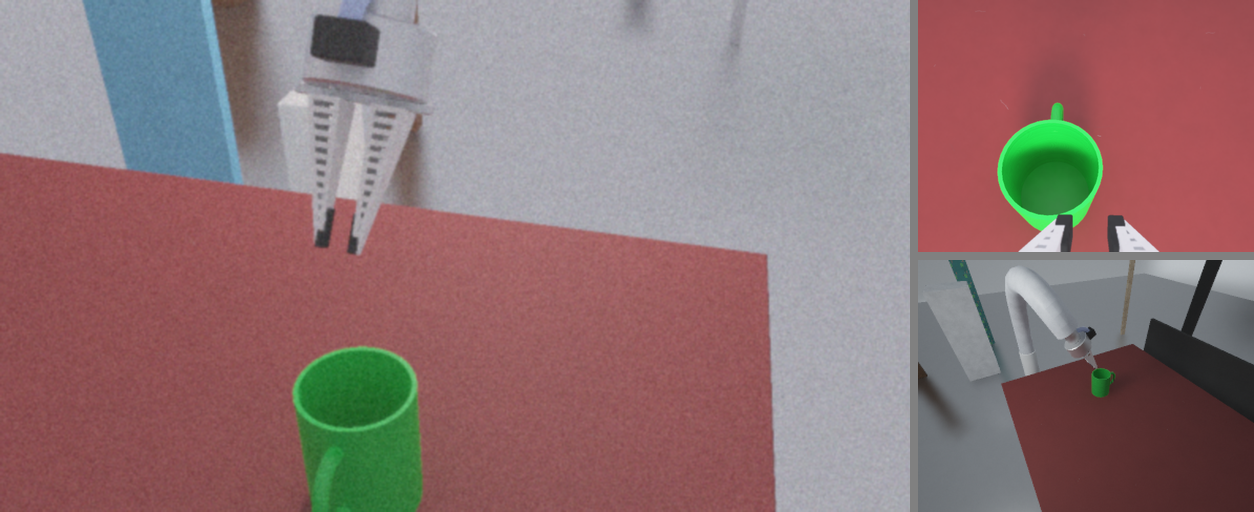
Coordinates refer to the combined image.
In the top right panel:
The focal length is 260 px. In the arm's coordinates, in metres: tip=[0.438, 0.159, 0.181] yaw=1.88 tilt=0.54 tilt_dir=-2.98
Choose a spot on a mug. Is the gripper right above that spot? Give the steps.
Mug: pixel (1050, 171)
Going straight down, the gripper lands at: (1075, 245)
Gap right in the picture ≈ -0.030 m
Gap up in the picture ≈ 0.074 m
Picture right, in the arm's axes = (cos(yaw), sin(yaw)) = (cos(1.88), sin(1.88)) = (-0.304, 0.953)
Picture up, in the arm's axes = (-sin(yaw), cos(yaw)) = (-0.953, -0.304)
Move = gap right × picture right + gap up × picture up = -0.030 × (-0.304, 0.953) + 0.074 × (-0.953, -0.304) = (-0.061, -0.051) m
New position = tip + move = (0.438, 0.159) + (-0.061, -0.051) = (0.377, 0.108) m
Distance to move = √((-0.061)² + (-0.051)²) = 0.080 m
Lined up (within 0.02 m)? 0.080 ≥ 0.02, so no
